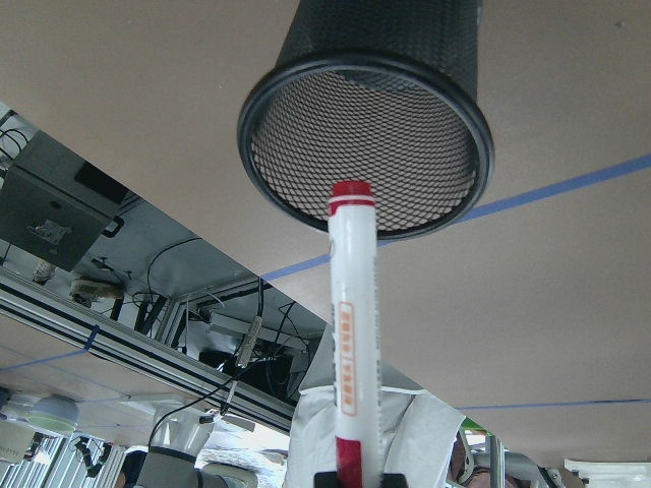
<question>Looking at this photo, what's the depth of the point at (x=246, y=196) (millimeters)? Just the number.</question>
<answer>368</answer>
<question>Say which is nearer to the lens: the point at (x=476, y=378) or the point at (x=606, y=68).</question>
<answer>point at (x=606, y=68)</answer>
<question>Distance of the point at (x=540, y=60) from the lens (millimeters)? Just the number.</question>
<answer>235</answer>
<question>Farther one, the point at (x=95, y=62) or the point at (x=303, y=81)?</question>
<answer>point at (x=95, y=62)</answer>
